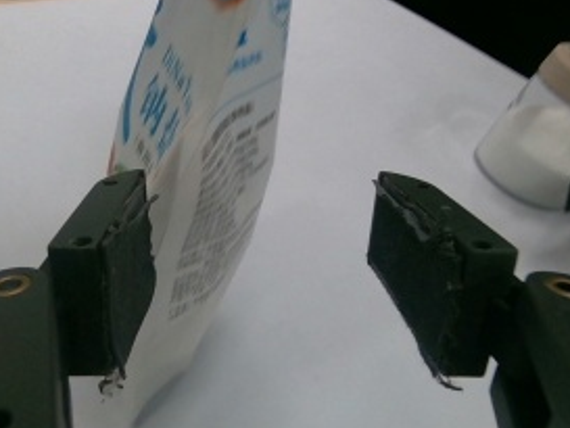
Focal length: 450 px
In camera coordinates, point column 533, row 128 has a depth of 13.3in.
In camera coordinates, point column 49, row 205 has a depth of 8.5in.
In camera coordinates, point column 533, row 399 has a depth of 2.8in.
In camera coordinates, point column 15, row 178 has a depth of 8.7in.
